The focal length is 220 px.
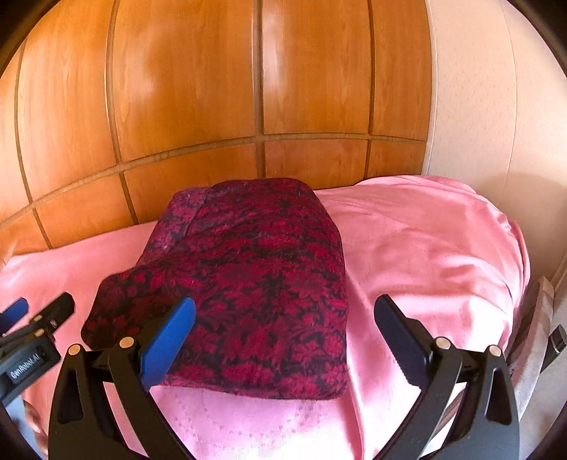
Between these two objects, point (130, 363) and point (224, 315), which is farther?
point (224, 315)

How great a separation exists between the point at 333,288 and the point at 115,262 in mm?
414

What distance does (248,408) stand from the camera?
0.142 metres

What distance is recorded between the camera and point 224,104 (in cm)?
43.4

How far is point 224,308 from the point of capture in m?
0.122

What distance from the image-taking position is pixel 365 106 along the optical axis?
0.560 meters

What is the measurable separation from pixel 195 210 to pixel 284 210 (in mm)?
89

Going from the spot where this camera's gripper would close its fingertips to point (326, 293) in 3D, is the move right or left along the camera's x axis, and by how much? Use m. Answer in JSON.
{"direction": "right", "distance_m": 0.029}

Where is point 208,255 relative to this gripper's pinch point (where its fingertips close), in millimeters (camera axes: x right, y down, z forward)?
(-55, -22, 23)

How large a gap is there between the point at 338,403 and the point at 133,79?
2.096 feet

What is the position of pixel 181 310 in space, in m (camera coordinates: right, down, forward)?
(-0.048, 0.035, 0.091)

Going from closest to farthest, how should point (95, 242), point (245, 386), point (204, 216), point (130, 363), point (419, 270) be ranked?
point (130, 363) < point (245, 386) < point (204, 216) < point (419, 270) < point (95, 242)

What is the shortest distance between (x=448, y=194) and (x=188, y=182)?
721 mm

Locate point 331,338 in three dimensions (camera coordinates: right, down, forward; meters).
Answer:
(0.031, 0.067, 0.130)

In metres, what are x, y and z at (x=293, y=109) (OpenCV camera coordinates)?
(0.027, -0.328, 0.499)

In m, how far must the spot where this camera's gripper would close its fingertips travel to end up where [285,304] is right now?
0.007

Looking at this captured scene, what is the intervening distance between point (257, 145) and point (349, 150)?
0.295 metres

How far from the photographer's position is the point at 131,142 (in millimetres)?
385

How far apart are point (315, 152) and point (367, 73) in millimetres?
321

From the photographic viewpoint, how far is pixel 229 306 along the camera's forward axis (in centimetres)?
12.4

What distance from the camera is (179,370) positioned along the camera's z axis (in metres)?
0.103

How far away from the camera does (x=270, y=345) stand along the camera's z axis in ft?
0.381

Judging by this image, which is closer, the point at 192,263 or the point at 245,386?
the point at 245,386

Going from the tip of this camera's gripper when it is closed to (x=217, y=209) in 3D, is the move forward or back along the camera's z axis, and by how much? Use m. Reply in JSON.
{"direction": "forward", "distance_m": 0.072}

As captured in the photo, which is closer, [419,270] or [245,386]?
[245,386]

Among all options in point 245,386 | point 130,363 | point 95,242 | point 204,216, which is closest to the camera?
point 130,363

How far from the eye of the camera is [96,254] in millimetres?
359
